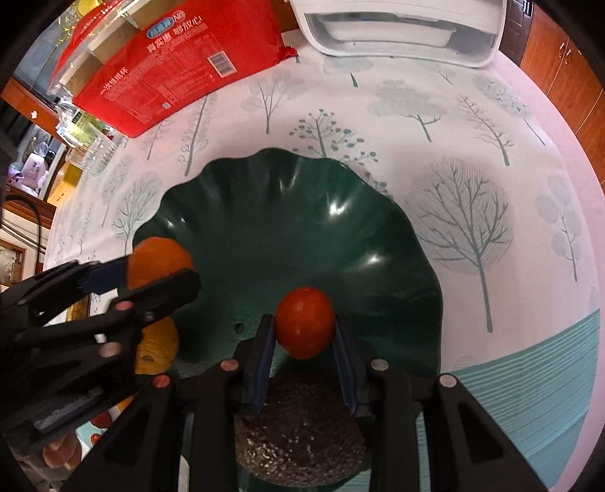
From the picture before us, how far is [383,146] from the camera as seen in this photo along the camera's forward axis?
156 mm

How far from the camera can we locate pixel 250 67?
21.3 cm

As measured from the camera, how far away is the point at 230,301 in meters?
0.15

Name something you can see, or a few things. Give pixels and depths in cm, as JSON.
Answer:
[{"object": "tomato", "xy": [305, 327], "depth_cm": 10.5}, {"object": "dark brown rough-skinned fruit", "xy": [298, 442], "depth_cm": 7.3}]

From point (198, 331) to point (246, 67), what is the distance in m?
0.30

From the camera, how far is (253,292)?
14.5cm

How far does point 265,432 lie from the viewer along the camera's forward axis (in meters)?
0.08

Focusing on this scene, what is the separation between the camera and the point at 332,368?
12.0 centimetres

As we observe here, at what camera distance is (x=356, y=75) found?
0.605 ft

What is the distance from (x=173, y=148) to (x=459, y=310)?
32.1cm

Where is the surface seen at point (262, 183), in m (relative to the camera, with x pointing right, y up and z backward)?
(-0.028, 0.053, -0.151)

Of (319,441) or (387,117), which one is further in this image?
(387,117)

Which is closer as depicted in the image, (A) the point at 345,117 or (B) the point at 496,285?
(B) the point at 496,285

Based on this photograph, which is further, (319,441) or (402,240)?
(402,240)

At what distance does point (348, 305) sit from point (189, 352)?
12.0cm

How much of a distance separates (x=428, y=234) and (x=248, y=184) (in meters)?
0.13

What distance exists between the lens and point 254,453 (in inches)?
2.88

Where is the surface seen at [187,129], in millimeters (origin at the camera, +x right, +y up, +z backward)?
(-142, 161, -225)
